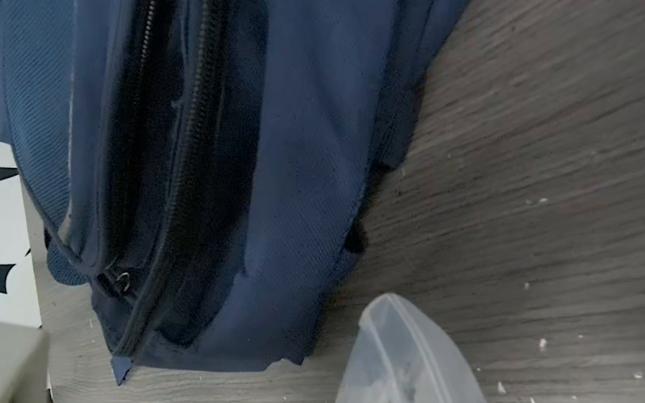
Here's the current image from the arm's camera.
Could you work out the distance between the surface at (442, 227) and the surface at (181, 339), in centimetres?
11.7
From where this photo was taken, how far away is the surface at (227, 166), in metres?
0.170
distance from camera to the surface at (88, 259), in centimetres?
23.4
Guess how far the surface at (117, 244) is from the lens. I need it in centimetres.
22.0
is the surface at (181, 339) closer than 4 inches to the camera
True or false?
False.
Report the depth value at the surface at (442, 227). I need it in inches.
6.4
